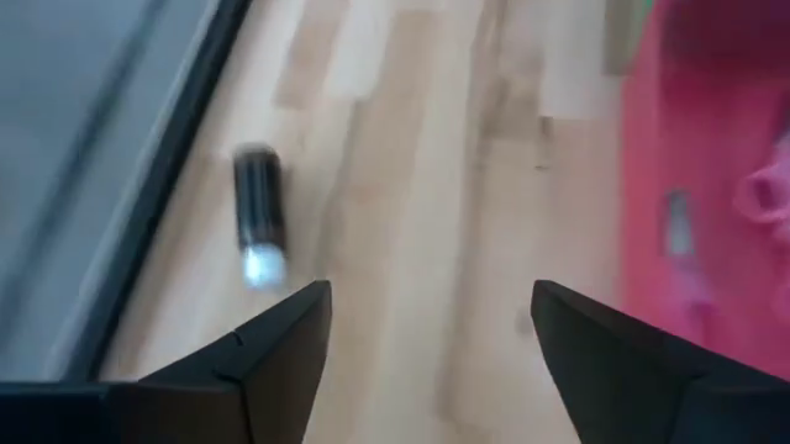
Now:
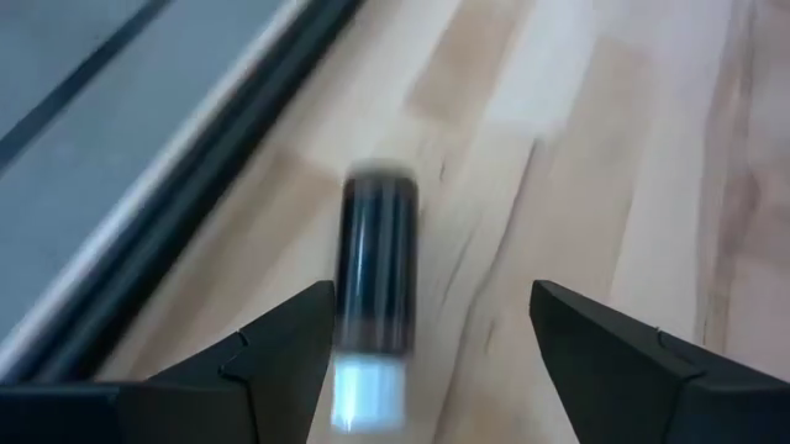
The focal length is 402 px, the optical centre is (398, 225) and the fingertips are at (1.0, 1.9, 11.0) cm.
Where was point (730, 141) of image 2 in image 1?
[488, 59]
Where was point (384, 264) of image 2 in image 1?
[258, 201]
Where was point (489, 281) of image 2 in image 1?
[338, 196]
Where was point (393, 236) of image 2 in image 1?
[261, 185]
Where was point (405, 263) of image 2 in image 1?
[272, 198]
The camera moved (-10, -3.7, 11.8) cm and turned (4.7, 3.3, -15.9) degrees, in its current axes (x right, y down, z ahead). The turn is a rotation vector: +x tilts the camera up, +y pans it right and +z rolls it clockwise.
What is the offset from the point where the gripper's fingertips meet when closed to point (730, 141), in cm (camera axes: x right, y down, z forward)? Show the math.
Same point in image 1: (488, 59)
Lens distortion: small
Corrected for the turn = (488, 59) rotated by (-4.7, -3.3, 15.9) degrees = (498, 124)
Shift in x = 498 - 730 = -232 px
Pixels from centre = 498 - 398 = 100 px
Depth = (focal length × move right - pixels from centre × move ahead) / shift = (402 × (-10) - 100 × 11.8) / (-232) = (-4020 - 1180) / (-232) = -5200 / (-232) = 22.4 cm
Right of the camera ≈ 18.8 cm
Down from the camera ≈ -4.8 cm
From the fingertips = (right, down, depth) - fingertips = (18.8, -4.8, 22.4) - (1.0, 1.9, 11.0) = (17.8, -6.7, 11.4) cm
Would the fingertips close on that exact spot? no
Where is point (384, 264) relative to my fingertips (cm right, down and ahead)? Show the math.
Same point in image 1: (258, 201)
Lens distortion: small
Corrected for the turn = (258, 201) rotated by (-4.7, -3.3, 15.9) degrees = (240, 192)
Shift in x = 240 - 384 = -144 px
Pixels from centre = 240 - 398 = -158 px
Depth = (focal length × move right - pixels from centre × move ahead) / shift = (402 × (-10) - (-158) × 11.8) / (-144) = (-4020 - (-1864.4)) / (-144) = -2155.6 / (-144) = 15.0 cm
Right of the camera = (x - centre x) × depth / focal length = (384 - 398) × 15.0 / 402 = -0.5 cm
Down from the camera = (y - centre y) × depth / focal length = (264 - 225) × 15.0 / 402 = 1.5 cm
From the fingertips = (right, down, depth) - fingertips = (-0.5, 1.5, 15.0) - (1.0, 1.9, 11.0) = (-1.5, -0.4, 4.0) cm
Would the fingertips close on that exact spot? no
